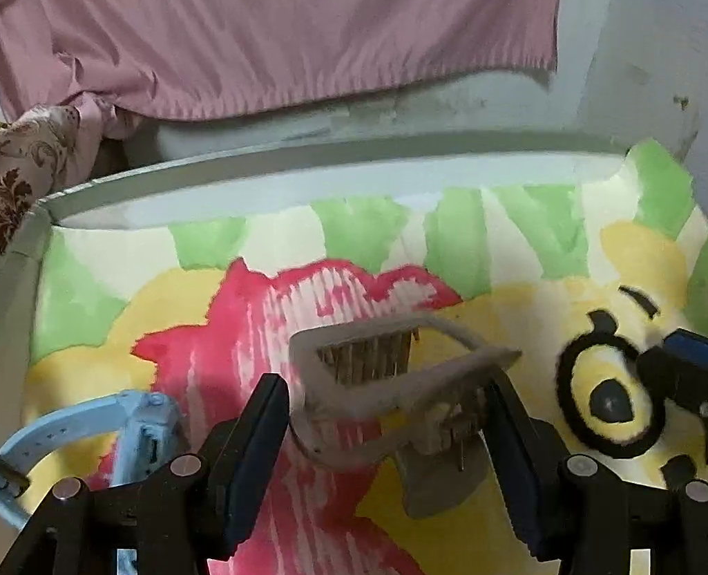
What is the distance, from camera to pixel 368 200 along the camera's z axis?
7.55 inches

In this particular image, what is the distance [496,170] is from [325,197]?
86 mm

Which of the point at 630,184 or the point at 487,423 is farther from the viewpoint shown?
the point at 630,184

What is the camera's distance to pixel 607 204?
0.646 feet

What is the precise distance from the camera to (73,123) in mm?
673

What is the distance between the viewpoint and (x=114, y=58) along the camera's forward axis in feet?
2.698

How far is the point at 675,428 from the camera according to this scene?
12.0cm

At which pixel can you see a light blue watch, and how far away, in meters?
(88, 417), 0.105 meters

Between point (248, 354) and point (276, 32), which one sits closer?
point (248, 354)

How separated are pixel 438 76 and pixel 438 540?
1126 millimetres

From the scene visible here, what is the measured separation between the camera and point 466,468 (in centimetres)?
11.1

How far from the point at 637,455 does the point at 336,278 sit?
13.2 cm

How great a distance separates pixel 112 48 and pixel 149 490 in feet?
3.653

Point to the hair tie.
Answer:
(570,407)

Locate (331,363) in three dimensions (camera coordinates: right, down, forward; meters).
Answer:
(-0.006, 0.021, 0.114)

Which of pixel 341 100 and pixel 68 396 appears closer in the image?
pixel 68 396

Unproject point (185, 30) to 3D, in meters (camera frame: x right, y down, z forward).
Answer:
(-0.412, -0.603, 0.819)

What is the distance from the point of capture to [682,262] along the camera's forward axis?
0.556 ft

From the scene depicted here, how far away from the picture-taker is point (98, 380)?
0.133 meters
